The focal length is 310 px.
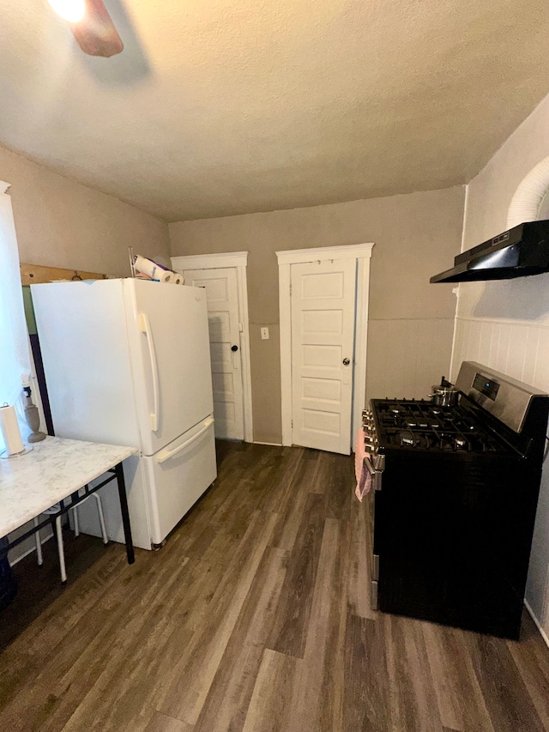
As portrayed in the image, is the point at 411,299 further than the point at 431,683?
Yes

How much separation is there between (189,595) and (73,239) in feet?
7.83

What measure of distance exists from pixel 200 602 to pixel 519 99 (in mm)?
2865

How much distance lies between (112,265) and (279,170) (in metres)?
1.51

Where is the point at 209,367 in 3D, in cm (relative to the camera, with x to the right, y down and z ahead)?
(-51, 1, 244)

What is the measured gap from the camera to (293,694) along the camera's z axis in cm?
122

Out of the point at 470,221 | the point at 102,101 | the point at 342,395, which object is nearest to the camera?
the point at 102,101

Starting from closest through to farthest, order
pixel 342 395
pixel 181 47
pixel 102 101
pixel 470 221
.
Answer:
pixel 181 47
pixel 102 101
pixel 470 221
pixel 342 395

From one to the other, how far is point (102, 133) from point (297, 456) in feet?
9.33

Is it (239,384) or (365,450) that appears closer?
(365,450)

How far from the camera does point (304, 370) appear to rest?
3.14m

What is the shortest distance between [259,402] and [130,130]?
2.46m

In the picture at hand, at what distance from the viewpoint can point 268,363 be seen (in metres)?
3.25

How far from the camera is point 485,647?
1371mm

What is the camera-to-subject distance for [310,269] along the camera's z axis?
2.91m

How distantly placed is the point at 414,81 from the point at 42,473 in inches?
95.6

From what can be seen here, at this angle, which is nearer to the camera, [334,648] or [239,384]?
[334,648]

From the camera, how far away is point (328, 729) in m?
1.11

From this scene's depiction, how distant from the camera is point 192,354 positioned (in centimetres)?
219

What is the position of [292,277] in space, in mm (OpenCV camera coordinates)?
(170, -853, 2996)

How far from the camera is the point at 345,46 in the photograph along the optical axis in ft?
3.64

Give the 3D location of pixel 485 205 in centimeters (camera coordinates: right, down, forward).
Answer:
(142, -108, 209)

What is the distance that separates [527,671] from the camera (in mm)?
1274
